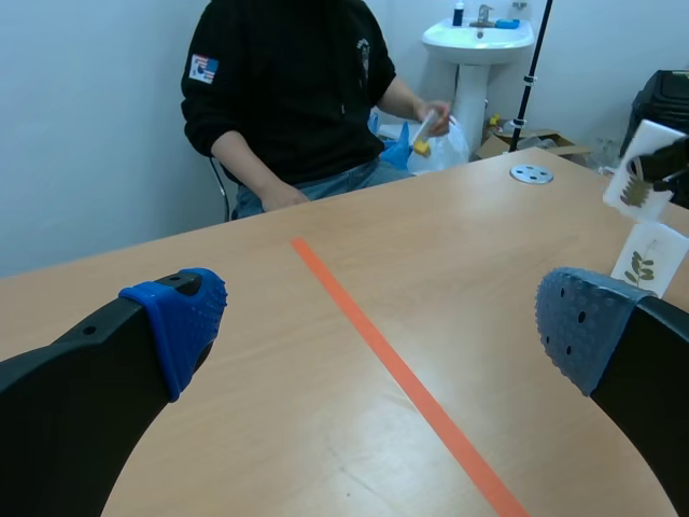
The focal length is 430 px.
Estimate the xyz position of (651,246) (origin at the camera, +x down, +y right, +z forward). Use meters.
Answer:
(-0.024, 0.335, 0.461)

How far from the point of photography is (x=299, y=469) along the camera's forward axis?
1.101ft

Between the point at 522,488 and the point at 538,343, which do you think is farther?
the point at 538,343

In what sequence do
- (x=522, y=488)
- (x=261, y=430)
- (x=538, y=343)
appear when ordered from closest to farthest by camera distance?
(x=522, y=488)
(x=261, y=430)
(x=538, y=343)

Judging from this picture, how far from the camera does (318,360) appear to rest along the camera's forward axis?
0.425 meters

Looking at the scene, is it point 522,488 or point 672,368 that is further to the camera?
point 522,488

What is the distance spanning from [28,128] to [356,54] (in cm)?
65.7

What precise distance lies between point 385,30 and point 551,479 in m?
2.531

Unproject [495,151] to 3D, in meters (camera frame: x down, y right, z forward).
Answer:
(-0.596, 0.759, 2.161)

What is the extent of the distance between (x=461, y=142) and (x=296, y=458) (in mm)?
1883

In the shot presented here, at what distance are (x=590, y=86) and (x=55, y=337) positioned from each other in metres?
2.604

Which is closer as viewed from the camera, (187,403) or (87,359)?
(87,359)

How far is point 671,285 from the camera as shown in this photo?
1.696 ft

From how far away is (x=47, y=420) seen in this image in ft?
0.204

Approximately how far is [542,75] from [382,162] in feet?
5.357

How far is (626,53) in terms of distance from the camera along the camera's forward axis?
210.2 cm

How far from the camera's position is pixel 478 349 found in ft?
1.432

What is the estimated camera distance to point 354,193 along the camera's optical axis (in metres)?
0.713

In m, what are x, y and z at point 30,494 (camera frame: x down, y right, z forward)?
(0.033, -0.046, 0.061)

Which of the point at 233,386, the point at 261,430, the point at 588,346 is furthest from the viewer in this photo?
the point at 233,386

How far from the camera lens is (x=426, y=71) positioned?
2.468 m

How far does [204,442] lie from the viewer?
0.354 meters

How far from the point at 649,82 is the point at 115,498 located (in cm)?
253.9
